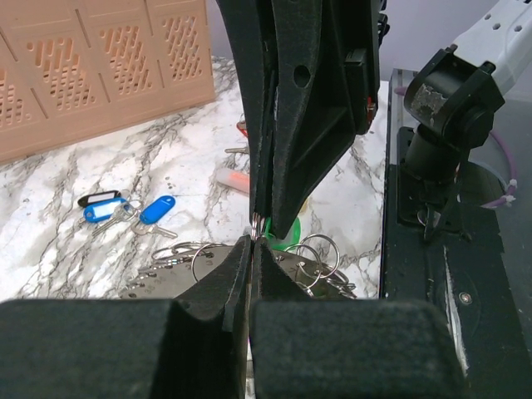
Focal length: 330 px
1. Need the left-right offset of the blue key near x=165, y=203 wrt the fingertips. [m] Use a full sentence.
The lateral offset of the blue key near x=165, y=203 from the gripper fingertips is 0.12 m to the left.
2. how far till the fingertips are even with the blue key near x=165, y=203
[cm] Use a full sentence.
The fingertips would come level with the blue key near x=165, y=203 after a forward move of 17 cm.
